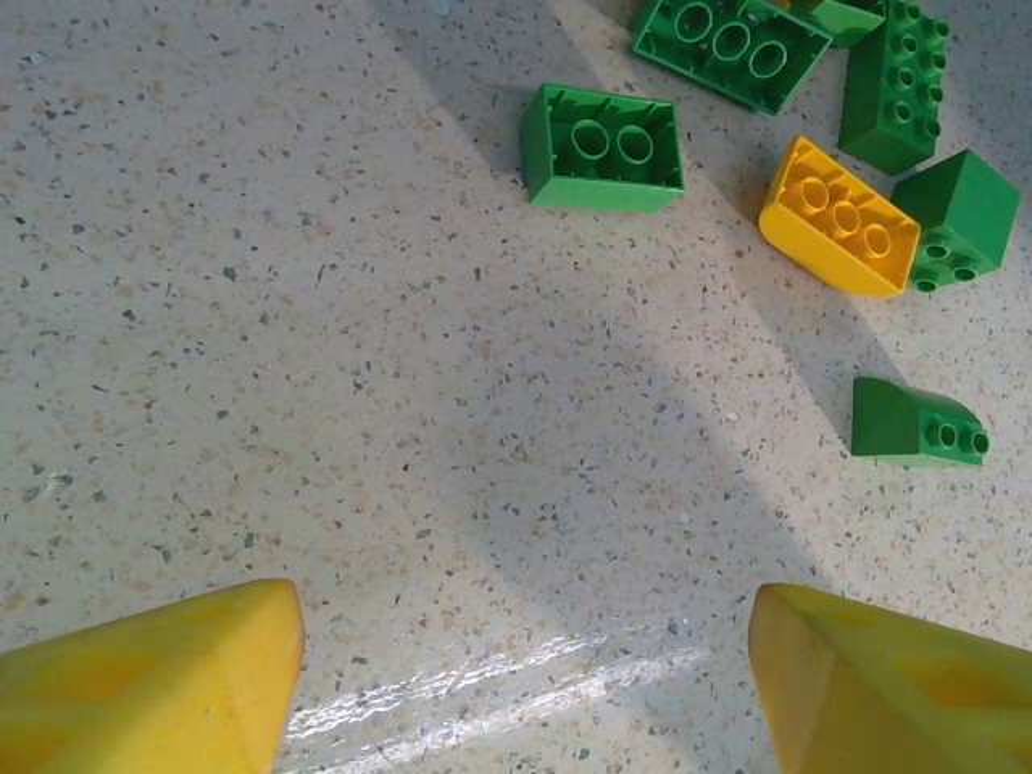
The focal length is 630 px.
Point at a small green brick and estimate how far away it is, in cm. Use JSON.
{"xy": [915, 428], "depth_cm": 21.8}
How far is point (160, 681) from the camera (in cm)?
6.3
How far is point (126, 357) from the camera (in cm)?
16.6
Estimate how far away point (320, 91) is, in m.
0.193
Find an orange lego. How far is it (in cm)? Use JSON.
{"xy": [826, 218], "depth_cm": 23.0}
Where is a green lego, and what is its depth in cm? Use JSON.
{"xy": [603, 152], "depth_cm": 19.8}
